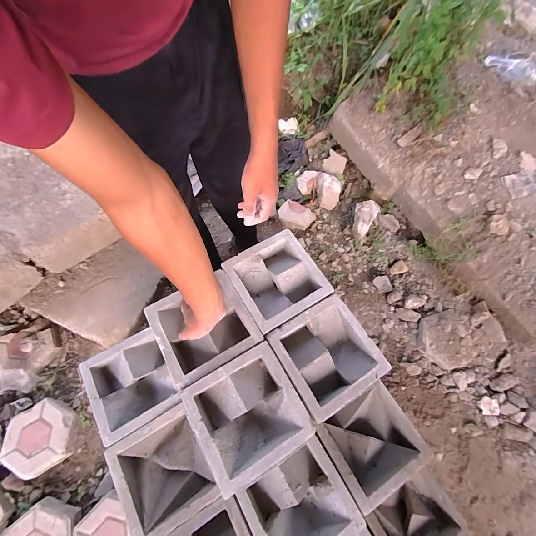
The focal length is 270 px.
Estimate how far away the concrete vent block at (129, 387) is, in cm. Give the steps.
Opposite edges: (91, 410), (169, 369)
Real span ≈ 21.1 cm
Span in the image = √((169 - 91)² + (410 - 369)²) = 88 px
Depth = focal length × real span / span in the image = 270 × 21.1 / 88 = 64.7 cm
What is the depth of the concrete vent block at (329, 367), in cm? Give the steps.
Opposite edges: (299, 314), (356, 399)
Real span ≈ 23.2 cm
Span in the image = √((356 - 299)² + (399 - 314)²) = 102 px
Depth = focal length × real span / span in the image = 270 × 23.2 / 102 = 61.4 cm
